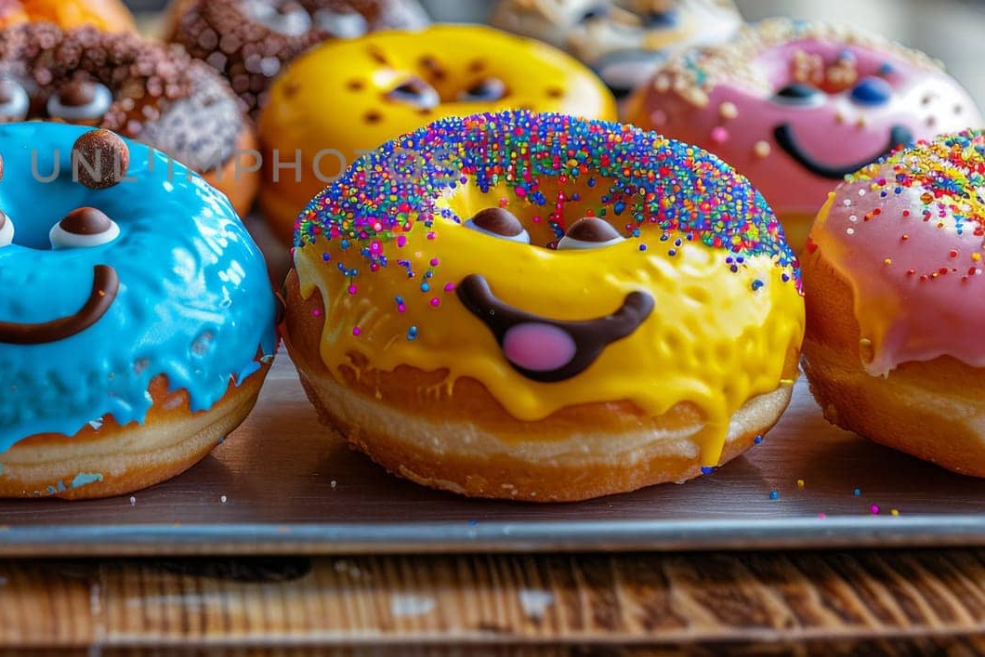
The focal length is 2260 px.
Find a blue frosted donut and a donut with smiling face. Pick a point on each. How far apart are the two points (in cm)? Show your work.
Blue frosted donut: at (32, 315), depth ≈ 44.2 cm
Donut with smiling face: at (543, 308), depth ≈ 43.8 cm
Difference in the image plane ≈ 9.9 cm
Depth difference = 44.2 - 43.8 = 0.4 cm
Distance = sqrt(difference in the image plane^2 + depth difference^2) = sqrt(9.9^2 + 0.4^2) = 9.9 cm
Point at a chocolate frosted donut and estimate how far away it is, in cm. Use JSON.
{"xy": [71, 96], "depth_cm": 54.9}
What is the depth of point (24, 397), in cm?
43.9
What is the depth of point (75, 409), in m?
0.441
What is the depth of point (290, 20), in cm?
65.7
